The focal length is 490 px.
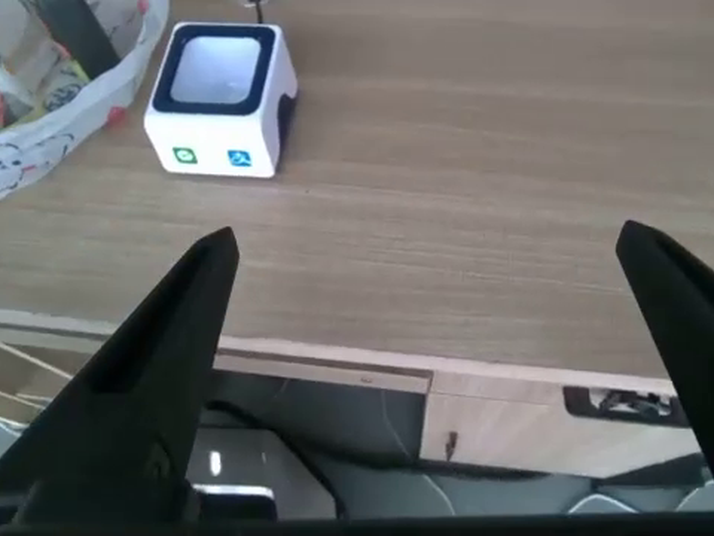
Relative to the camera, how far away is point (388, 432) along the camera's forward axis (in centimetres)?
98.3

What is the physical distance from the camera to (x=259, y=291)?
366 millimetres

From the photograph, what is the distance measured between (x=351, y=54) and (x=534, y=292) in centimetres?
30.4

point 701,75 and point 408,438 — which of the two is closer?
point 701,75

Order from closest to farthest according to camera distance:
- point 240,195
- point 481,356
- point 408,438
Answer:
point 481,356
point 240,195
point 408,438

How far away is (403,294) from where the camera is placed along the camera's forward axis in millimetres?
357

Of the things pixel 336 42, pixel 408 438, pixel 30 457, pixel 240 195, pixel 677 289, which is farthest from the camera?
pixel 408 438

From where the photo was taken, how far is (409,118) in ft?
1.449

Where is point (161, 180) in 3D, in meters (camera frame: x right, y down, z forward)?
(-0.165, -0.074, 0.423)

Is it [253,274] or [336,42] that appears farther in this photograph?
[336,42]

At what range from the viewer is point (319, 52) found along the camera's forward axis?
0.494 meters

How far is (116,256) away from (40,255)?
0.062 meters

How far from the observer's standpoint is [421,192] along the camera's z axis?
15.71 inches

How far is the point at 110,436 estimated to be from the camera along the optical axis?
69 millimetres

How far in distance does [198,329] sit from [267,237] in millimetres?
295

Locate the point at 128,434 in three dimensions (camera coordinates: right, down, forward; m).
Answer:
(-0.032, 0.024, 0.071)

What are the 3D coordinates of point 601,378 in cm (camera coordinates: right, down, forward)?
(17.1, 7.7, 32.8)

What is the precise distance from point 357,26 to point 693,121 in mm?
343

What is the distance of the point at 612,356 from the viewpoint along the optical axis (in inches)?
12.86

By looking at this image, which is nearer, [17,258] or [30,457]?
[30,457]

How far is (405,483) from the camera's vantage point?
0.940 metres

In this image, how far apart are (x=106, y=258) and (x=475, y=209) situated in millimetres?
294

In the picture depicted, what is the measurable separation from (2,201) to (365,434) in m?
0.755
